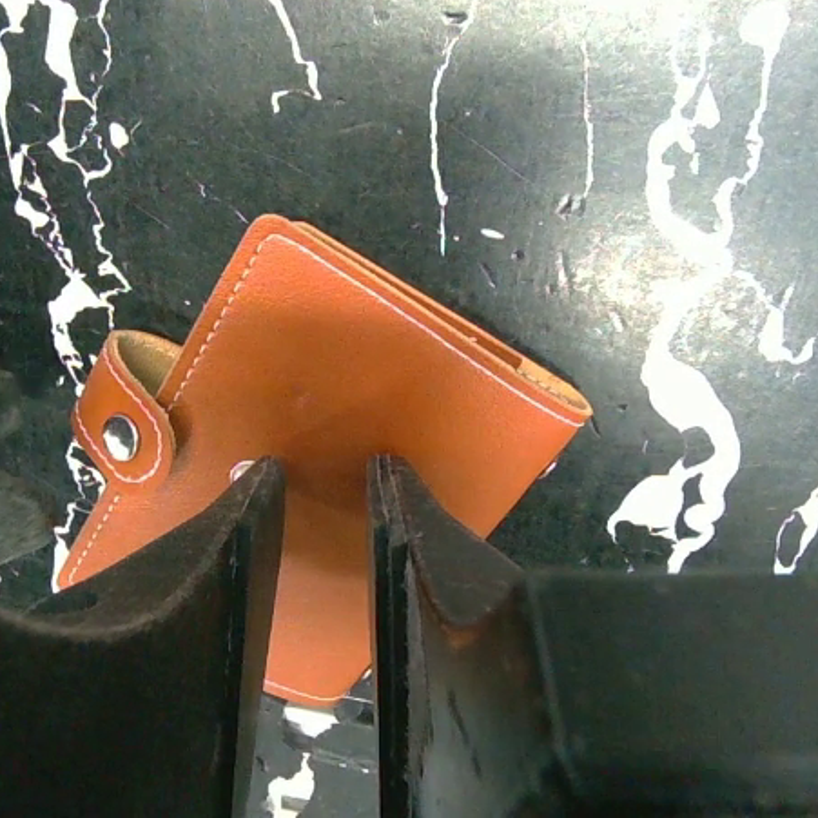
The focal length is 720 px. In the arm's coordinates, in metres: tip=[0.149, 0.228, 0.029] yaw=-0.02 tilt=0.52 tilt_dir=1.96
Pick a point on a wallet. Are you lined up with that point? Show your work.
Wallet: pixel (321, 365)
Where the gripper would land: (323, 469)
Offset right in the picture ~ 0.000 m
Offset up in the picture ~ 0.024 m
Picture right, in the arm's axes = (cos(yaw), sin(yaw)) = (cos(-0.02), sin(-0.02)) = (1.000, -0.020)
Picture up, in the arm's axes = (-sin(yaw), cos(yaw)) = (0.020, 1.000)
Move = offset right * picture right + offset up * picture up = 0.000 * (1.000, -0.020) + 0.024 * (0.020, 1.000) = (0.000, 0.024) m
New position = tip + move = (0.149, 0.228) + (0.000, 0.024) = (0.149, 0.252) m
Length of the move = sqrt(0.000**2 + 0.024**2) = 0.024 m
Lined up (within 0.02 m)? 0.024 >= 0.02, so no
